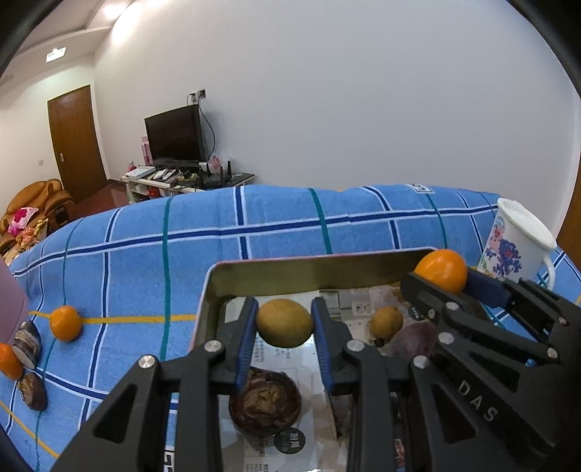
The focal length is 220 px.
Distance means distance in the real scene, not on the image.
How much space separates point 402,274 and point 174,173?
1791 mm

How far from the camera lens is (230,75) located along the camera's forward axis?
1119mm

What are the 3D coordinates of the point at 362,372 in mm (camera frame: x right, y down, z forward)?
(27, 42, 64)

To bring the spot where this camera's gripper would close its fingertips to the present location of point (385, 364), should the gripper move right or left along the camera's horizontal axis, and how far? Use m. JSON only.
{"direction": "right", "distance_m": 0.037}

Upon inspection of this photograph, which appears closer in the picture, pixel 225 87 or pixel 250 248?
pixel 250 248

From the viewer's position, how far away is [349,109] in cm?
95.1

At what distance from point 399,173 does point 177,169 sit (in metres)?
1.630

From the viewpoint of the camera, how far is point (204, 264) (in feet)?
0.649

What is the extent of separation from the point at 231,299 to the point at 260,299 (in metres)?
0.026

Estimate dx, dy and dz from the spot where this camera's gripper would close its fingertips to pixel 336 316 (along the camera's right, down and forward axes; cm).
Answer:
(4.3, 2.1, 4.4)

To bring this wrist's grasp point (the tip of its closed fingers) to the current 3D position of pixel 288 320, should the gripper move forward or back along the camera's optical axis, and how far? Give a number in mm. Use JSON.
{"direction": "back", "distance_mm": 29}

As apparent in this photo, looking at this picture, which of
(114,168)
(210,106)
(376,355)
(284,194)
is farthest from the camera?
(114,168)

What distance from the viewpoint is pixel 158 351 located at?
145mm

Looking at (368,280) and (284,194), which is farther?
(284,194)

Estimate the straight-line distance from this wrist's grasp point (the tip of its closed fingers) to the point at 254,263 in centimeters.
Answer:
4.7

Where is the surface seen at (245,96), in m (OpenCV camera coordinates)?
(-0.251, -0.979, 1.175)

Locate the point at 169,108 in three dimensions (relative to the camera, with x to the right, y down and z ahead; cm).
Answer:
(-103.2, -125.9, 151.3)

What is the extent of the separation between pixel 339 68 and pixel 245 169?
36.96 inches

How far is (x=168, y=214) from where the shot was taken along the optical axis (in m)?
0.210

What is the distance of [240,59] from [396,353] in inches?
63.24

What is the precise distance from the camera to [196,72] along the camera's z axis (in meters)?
1.197

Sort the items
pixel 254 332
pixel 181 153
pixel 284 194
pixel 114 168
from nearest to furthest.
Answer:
pixel 254 332 < pixel 284 194 < pixel 181 153 < pixel 114 168

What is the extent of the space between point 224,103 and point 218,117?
0.121 m

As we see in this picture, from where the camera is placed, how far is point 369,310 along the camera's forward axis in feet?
0.584

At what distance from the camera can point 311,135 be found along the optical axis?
1.139 meters

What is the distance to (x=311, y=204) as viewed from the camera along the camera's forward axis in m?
0.222

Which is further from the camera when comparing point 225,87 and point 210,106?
point 210,106
